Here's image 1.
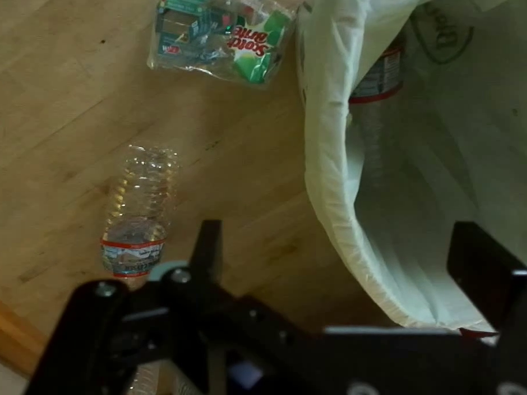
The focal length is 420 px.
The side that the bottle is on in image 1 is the left.
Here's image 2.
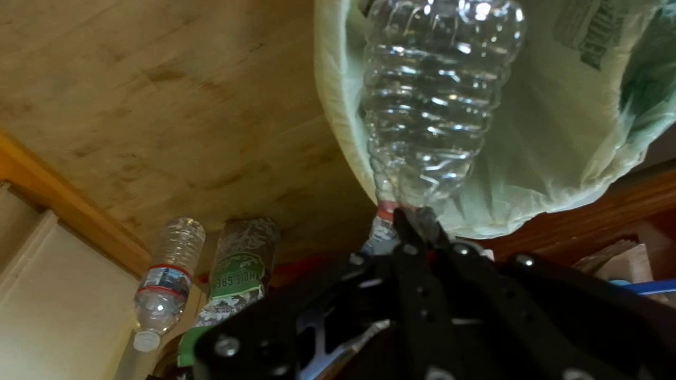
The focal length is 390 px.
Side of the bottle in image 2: left.
